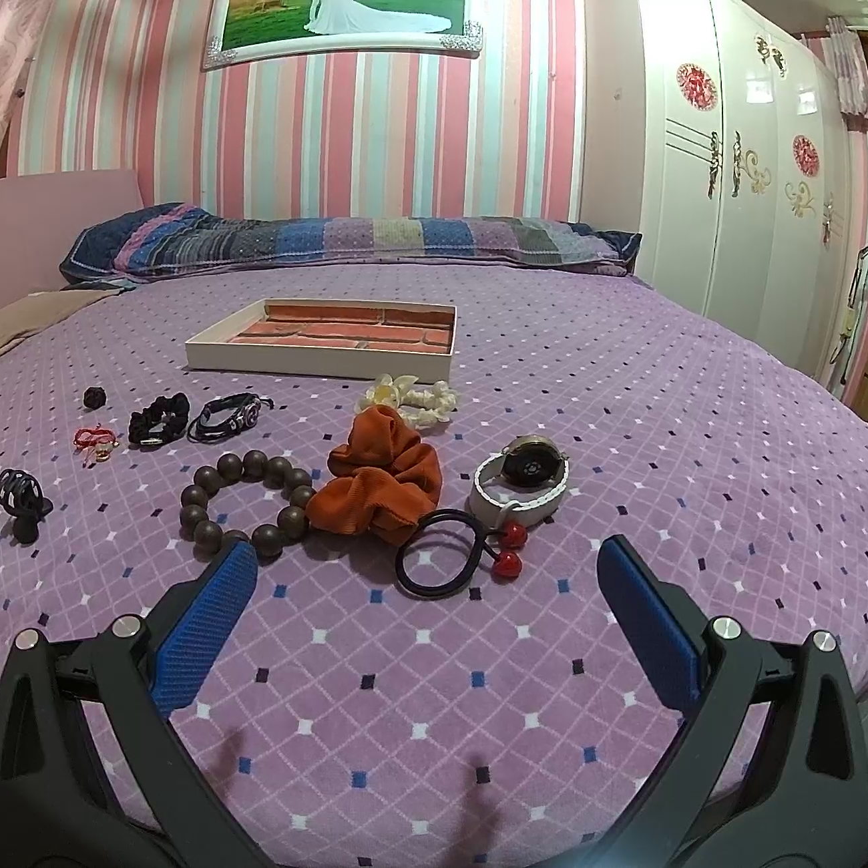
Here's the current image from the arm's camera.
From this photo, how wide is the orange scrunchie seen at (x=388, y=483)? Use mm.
74 mm.
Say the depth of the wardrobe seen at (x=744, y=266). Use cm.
131.9 cm.
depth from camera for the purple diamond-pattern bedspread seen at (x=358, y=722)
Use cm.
15.3 cm.
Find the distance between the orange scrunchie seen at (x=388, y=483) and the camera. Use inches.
8.6 in.
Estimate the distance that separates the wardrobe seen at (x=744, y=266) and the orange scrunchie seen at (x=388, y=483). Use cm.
196.2 cm.
